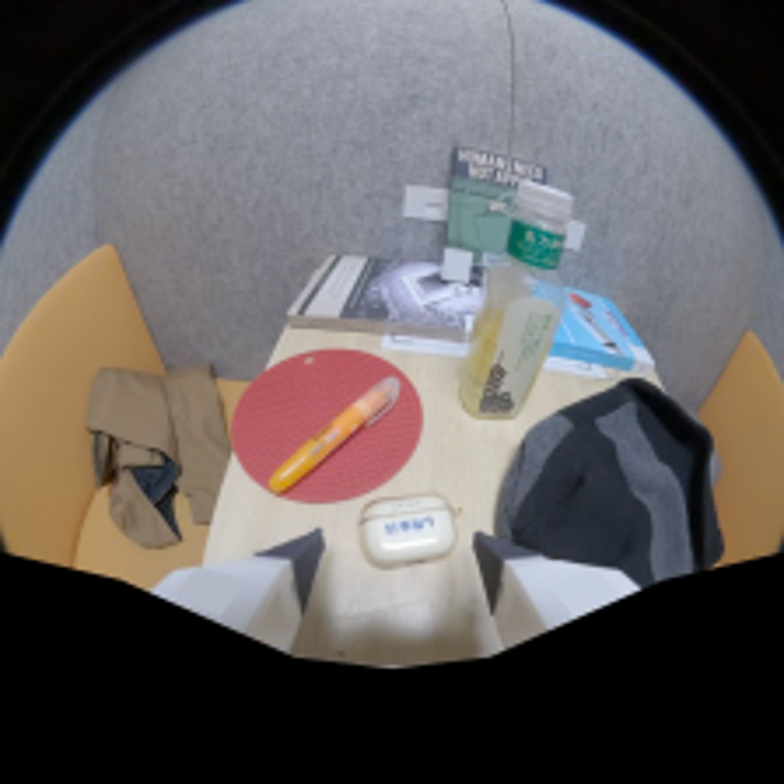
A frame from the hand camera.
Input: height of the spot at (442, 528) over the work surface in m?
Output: about 0.024 m
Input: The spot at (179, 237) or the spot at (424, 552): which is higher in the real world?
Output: the spot at (179, 237)
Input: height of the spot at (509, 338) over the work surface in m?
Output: about 0.090 m
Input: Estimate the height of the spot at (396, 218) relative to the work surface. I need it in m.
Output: about 0.097 m
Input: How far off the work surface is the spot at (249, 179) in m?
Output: about 0.186 m
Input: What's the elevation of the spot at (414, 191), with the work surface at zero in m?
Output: about 0.146 m
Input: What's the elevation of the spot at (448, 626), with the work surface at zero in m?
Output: about 0.000 m
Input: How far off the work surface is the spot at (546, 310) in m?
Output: about 0.118 m
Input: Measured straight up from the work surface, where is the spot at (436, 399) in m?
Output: about 0.000 m
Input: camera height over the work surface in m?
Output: about 0.208 m
